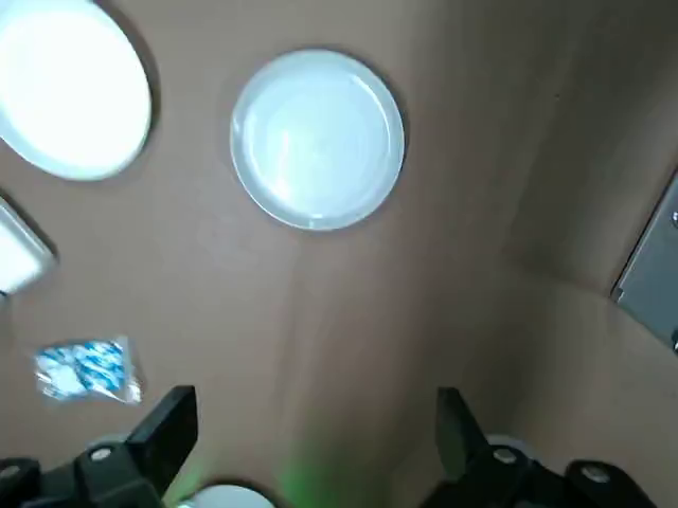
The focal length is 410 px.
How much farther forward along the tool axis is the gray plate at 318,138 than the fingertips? 31.4 cm
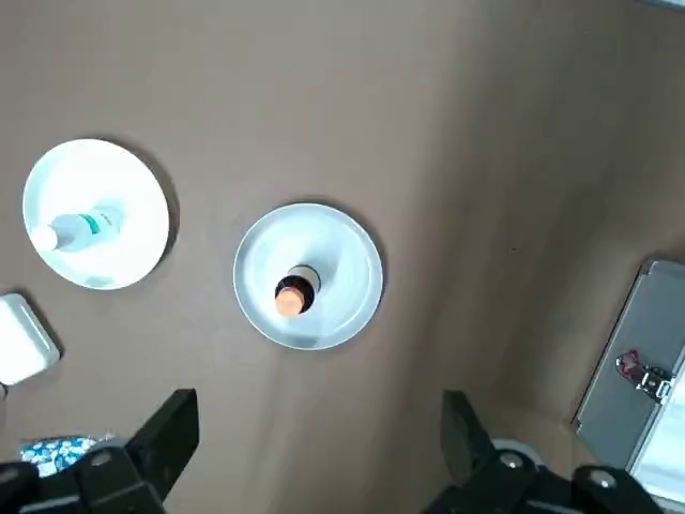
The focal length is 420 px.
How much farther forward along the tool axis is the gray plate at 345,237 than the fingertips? 36.3 cm
